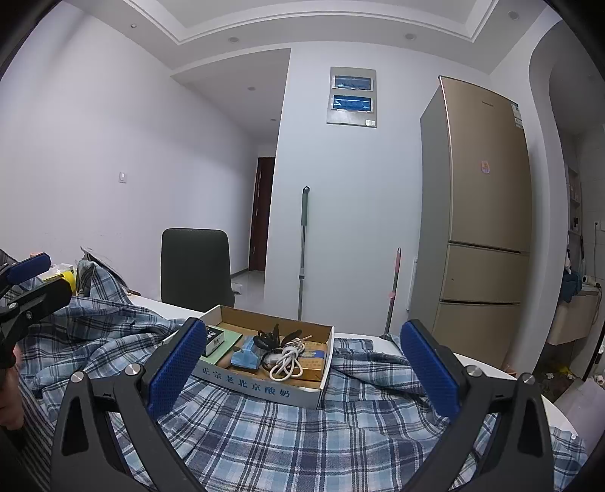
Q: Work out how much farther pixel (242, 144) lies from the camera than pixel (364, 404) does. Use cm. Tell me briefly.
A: Taking pixel (364, 404) as the reference, pixel (242, 144) is farther away by 322 cm.
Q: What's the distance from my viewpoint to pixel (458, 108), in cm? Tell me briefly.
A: The estimated depth of pixel (458, 108) from the camera is 74 cm.
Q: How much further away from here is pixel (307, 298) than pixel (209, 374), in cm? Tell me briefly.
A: Subtracting the depth of pixel (209, 374) from that of pixel (307, 298) gives 121 cm.
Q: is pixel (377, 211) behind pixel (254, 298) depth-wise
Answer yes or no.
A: No.
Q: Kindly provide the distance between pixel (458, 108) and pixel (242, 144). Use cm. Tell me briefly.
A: In the real scene, pixel (458, 108) and pixel (242, 144) are separated by 343 cm, point to point.
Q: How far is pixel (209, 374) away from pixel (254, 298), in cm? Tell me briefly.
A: Pixel (209, 374) and pixel (254, 298) are 281 cm apart.
